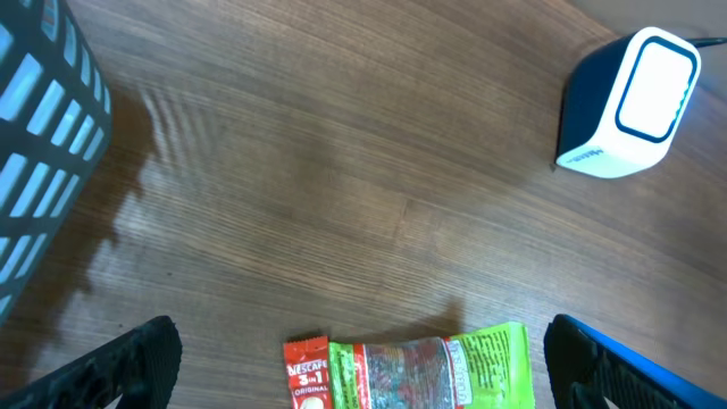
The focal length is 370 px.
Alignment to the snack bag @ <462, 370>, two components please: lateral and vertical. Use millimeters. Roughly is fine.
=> 77 mm to the right; 170 mm down
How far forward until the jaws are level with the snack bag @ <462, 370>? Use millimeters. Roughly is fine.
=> 130 mm
